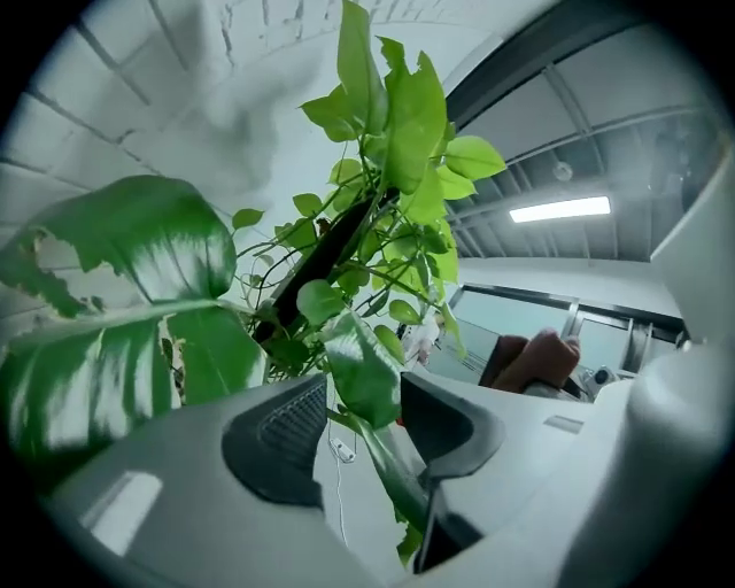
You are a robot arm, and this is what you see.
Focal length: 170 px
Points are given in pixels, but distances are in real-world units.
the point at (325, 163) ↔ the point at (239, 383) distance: 848 mm.
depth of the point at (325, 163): 649 mm.
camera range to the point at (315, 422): 82 mm.
